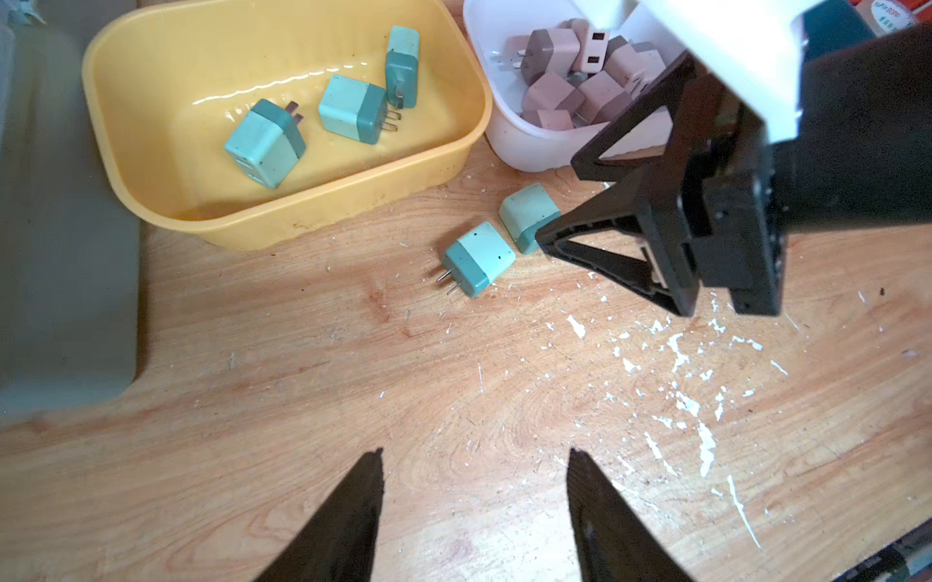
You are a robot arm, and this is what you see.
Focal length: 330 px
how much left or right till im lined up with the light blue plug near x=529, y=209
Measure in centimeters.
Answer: Right 4.9 cm
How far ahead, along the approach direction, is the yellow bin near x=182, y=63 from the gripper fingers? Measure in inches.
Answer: 8.9 in
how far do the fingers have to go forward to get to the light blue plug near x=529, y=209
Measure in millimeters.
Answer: 209 mm
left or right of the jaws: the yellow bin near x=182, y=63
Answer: Left
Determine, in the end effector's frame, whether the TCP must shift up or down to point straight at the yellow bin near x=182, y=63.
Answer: Up
